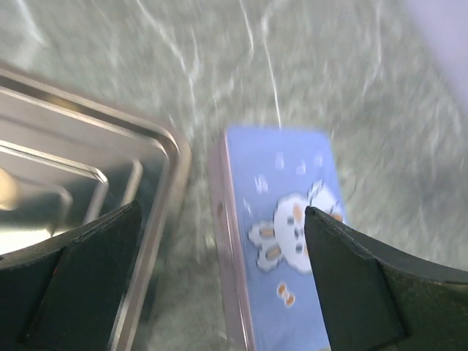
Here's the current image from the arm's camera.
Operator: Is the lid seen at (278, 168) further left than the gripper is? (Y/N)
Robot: N
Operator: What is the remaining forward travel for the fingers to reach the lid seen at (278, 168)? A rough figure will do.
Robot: About 9 cm, forward only.
